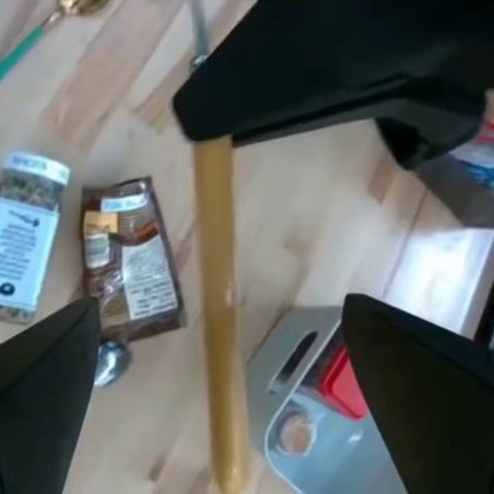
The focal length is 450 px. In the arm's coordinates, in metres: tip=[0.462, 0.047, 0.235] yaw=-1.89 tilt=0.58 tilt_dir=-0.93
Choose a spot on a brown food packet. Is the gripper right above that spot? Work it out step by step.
Brown food packet: at (131, 272)
Going straight down, the gripper lands at: (91, 299)
Gap right in the picture: about 0.027 m
Gap up in the picture: about 0.020 m
Picture right, in the arm's axes = (cos(yaw), sin(yaw)) = (cos(-1.89), sin(-1.89)) = (-0.314, -0.949)
Picture up, in the arm's axes = (-sin(yaw), cos(yaw)) = (0.949, -0.314)
Move = gap right * picture right + gap up * picture up = 0.027 * (-0.314, -0.949) + 0.020 * (0.949, -0.314) = (0.011, -0.032) m
Goal = tip + move = (0.462, 0.047) + (0.011, -0.032) = (0.473, 0.015) m
Length of the move = sqrt(0.011^2 + (-0.032)^2) = 0.034 m
Lined up (within 0.02 m)? 0.034 >= 0.02, so no
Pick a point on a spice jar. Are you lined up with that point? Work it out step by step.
Spice jar: at (17, 247)
Going straight down, the gripper lands at: (91, 299)
Gap right in the picture: about -0.053 m
Gap up in the picture: about 0.033 m
Picture right, in the arm's axes = (cos(yaw), sin(yaw)) = (cos(-1.89), sin(-1.89)) = (-0.314, -0.949)
Picture up, in the arm's axes = (-sin(yaw), cos(yaw)) = (0.949, -0.314)
Move = gap right * picture right + gap up * picture up = -0.053 * (-0.314, -0.949) + 0.033 * (0.949, -0.314) = (0.048, 0.040) m
Goal = tip + move = (0.462, 0.047) + (0.048, 0.040) = (0.510, 0.087) m
Length of the move = sqrt(0.048^2 + 0.040^2) = 0.062 m
Lined up (within 0.02 m)? 0.062 >= 0.02, so no
